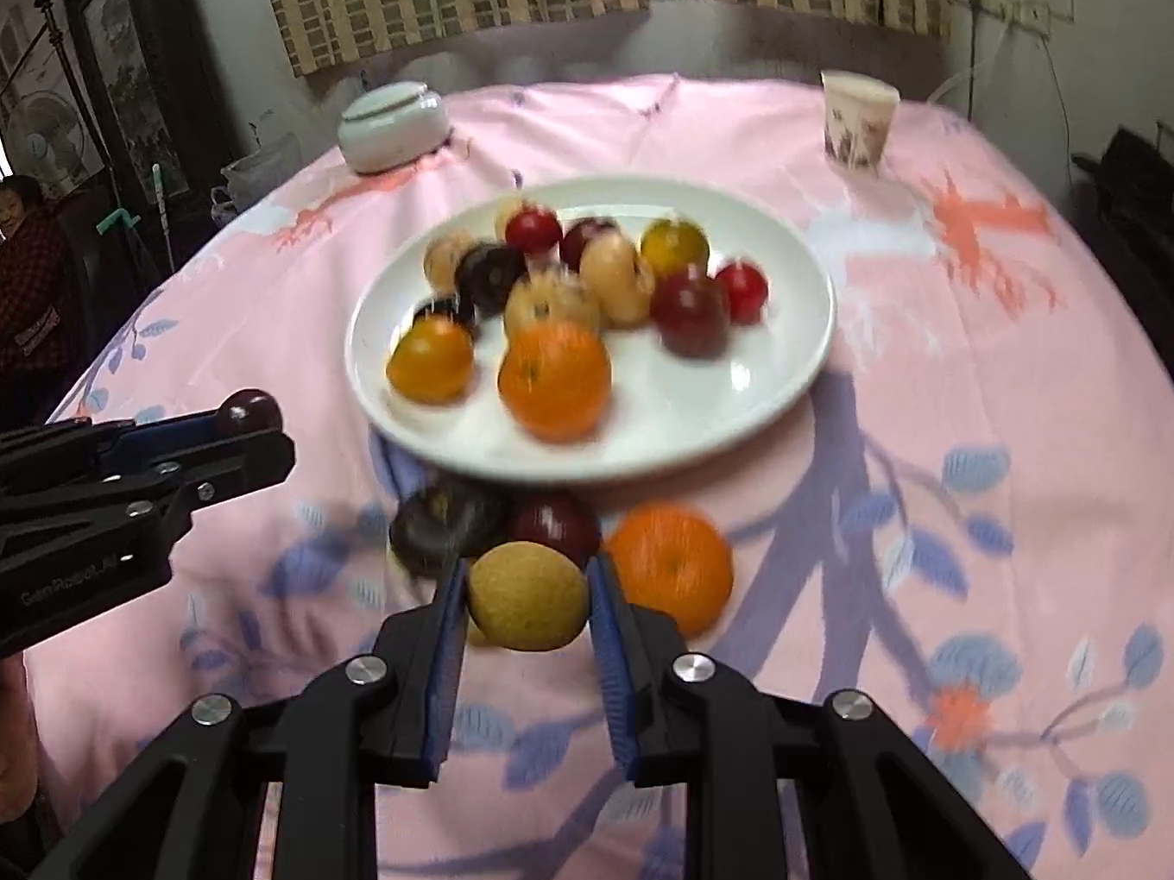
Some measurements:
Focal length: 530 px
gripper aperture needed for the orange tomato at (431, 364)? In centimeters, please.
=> That'd be about 3.9 centimeters.
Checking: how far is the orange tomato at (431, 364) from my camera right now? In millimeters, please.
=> Depth: 241 millimeters.
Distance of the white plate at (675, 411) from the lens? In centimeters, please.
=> 22.8 centimeters, roughly.
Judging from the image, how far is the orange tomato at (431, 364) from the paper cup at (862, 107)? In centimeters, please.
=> Around 39.8 centimeters, point to point.
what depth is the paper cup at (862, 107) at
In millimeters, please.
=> That's 307 millimeters.
